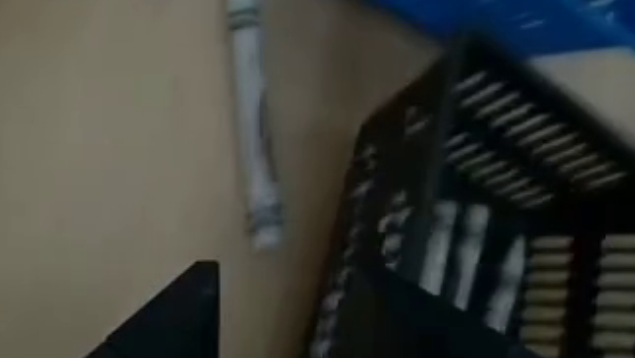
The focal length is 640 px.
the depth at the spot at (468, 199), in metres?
Estimated at 0.236 m.

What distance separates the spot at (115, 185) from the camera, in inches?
6.6 in from the camera.

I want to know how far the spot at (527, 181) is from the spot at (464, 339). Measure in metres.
It comes to 0.168 m.

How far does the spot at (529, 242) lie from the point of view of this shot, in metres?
Estimated at 0.252 m.

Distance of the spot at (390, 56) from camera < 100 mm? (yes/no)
no

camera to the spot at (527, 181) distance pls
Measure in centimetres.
Roughly 23.6 cm from the viewpoint.

